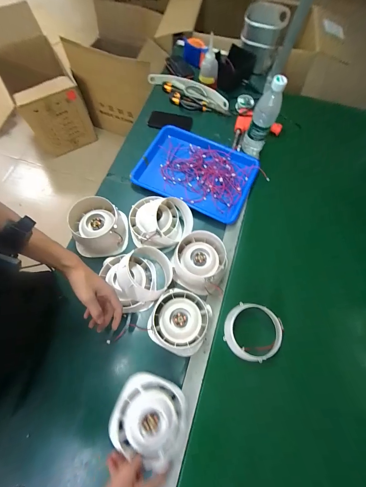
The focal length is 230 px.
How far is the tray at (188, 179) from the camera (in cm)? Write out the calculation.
Edges: (145, 150), (248, 195)
Actual size ≈ 34.2 cm
Size in the image = √((248 − 145)² + (195 − 150)²) = 112 px
Distance = focal length × actual size / size in the image = 230 × 34.2 / 112 = 70.2 cm
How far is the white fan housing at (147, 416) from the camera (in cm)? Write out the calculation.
Edges: (163, 378), (128, 459)
Actual size ≈ 17.3 cm
Size in the image = √((163 − 128)² + (459 − 378)²) = 88 px
Distance = focal length × actual size / size in the image = 230 × 17.3 / 88 = 45.2 cm
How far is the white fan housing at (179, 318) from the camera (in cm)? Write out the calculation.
Edges: (194, 293), (166, 350)
Actual size ≈ 14.3 cm
Size in the image = √((194 − 166)² + (350 − 293)²) = 64 px
Distance = focal length × actual size / size in the image = 230 × 14.3 / 64 = 51.4 cm
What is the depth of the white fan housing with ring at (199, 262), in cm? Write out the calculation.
Edges: (199, 230), (199, 295)
Actual size ≈ 16.2 cm
Size in the image = 295 − 230 = 65 px
Distance = focal length × actual size / size in the image = 230 × 16.2 / 65 = 57.3 cm
